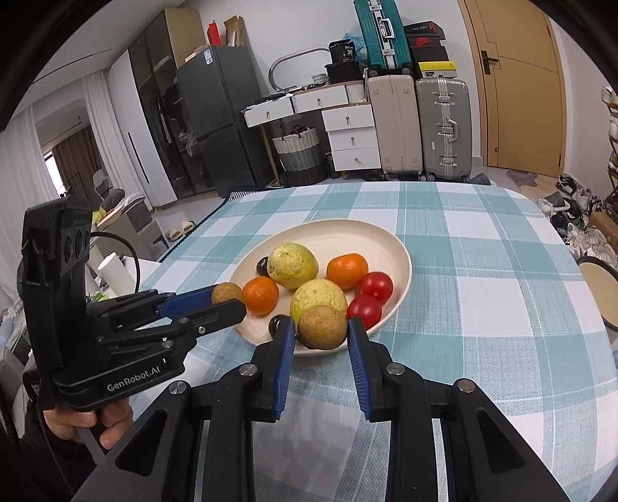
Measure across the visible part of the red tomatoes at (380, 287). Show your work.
True size ≈ 3.0 cm
Opposite edges: (361, 279), (392, 293)
Size in pixels = sqrt((392 - 361)^2 + (293 - 279)^2) = 34 px
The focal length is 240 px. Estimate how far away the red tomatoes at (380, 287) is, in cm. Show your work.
Depth = focal length * true size / size in pixels = 240 * 3.0 / 34 = 21.2 cm
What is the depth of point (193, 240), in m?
0.445
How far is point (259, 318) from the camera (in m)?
0.233
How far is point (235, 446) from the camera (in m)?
0.045
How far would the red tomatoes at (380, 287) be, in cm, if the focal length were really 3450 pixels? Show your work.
Depth = focal length * true size / size in pixels = 3450 * 3.0 / 34 = 304.4 cm
